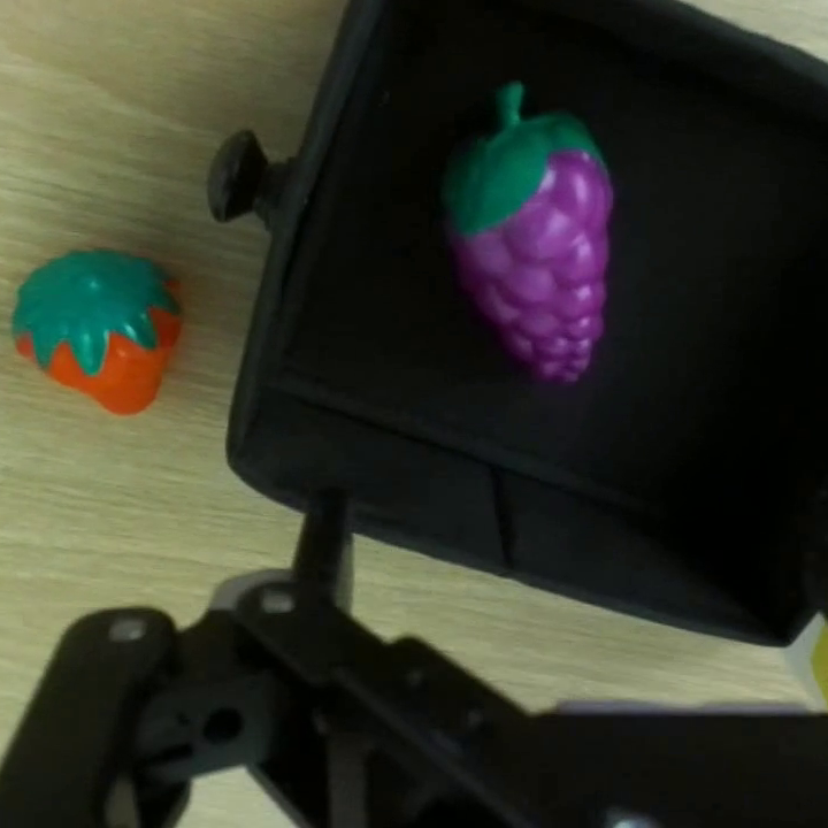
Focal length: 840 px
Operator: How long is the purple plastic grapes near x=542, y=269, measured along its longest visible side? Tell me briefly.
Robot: close to 6.1cm
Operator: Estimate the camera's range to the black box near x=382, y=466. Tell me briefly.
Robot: Looks like 23.0cm.
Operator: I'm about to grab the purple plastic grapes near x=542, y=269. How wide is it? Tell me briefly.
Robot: 3.9cm
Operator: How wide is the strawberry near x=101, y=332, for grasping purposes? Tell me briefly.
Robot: The strawberry near x=101, y=332: about 4.4cm.
